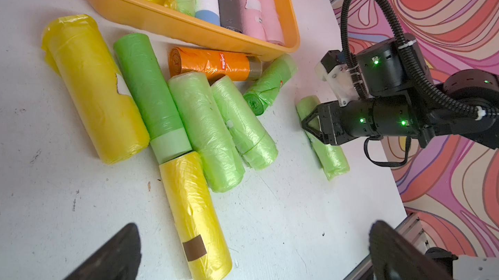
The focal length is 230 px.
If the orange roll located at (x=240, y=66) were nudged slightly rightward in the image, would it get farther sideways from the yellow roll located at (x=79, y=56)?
Yes.
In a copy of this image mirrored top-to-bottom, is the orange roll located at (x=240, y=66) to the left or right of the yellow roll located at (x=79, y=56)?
Right.
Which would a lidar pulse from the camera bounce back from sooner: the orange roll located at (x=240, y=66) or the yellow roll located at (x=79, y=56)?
The yellow roll.
